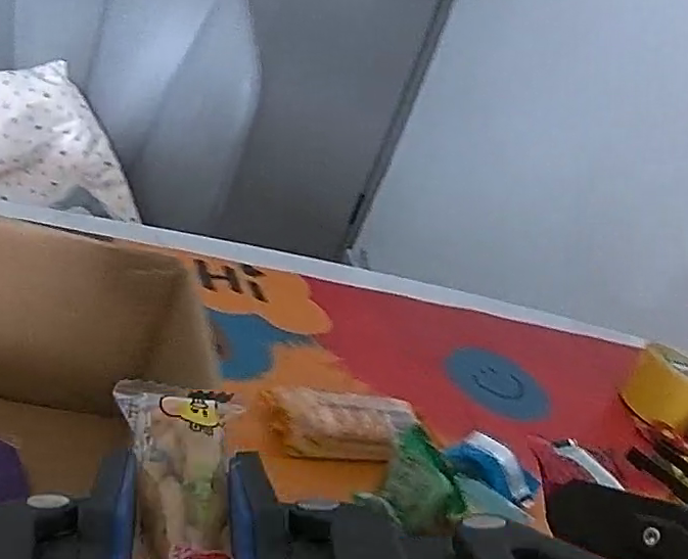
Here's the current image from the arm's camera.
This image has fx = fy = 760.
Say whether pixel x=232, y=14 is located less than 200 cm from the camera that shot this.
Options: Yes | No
Yes
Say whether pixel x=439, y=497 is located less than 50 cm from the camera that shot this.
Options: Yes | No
Yes
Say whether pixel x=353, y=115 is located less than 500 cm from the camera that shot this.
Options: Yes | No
Yes
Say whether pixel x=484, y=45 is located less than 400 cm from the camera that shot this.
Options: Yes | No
Yes
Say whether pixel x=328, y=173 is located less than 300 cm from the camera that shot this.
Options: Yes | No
Yes
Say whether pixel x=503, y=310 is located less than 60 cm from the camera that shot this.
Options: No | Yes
No
